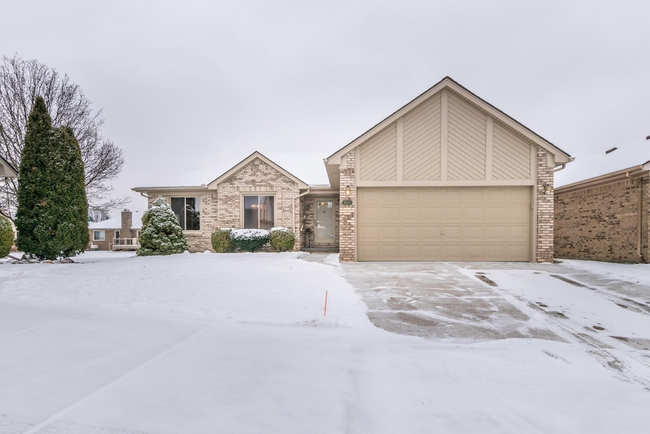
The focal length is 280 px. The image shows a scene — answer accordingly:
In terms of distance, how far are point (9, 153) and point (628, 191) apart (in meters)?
25.3

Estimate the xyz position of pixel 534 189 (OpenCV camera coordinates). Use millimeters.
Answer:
(6558, -873, 8711)

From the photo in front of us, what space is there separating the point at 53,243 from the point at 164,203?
12.1ft

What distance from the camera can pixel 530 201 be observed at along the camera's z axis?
8.83 meters

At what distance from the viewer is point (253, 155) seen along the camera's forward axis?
13156 mm

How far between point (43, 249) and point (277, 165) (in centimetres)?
859

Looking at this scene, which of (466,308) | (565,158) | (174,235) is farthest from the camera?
(174,235)

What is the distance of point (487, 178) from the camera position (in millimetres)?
8773

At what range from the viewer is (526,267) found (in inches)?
306

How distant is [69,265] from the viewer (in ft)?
27.0

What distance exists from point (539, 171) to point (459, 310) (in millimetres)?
7227

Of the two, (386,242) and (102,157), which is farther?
(102,157)

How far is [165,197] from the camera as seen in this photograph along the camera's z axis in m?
13.6

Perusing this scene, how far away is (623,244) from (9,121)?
25795 mm

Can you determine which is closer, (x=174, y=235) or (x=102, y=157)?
(x=174, y=235)

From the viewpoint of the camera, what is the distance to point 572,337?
10.0ft

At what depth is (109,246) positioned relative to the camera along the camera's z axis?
3033 centimetres

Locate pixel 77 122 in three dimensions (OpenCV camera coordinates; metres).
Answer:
(-13.38, -5.11, 15.05)

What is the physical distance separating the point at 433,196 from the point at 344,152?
10.6ft

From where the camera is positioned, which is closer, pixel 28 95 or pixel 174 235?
pixel 174 235

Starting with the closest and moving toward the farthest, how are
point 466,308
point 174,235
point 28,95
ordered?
point 466,308
point 174,235
point 28,95

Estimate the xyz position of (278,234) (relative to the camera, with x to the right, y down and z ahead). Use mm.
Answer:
(-2024, 743, 12086)

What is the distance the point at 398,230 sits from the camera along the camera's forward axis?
356 inches
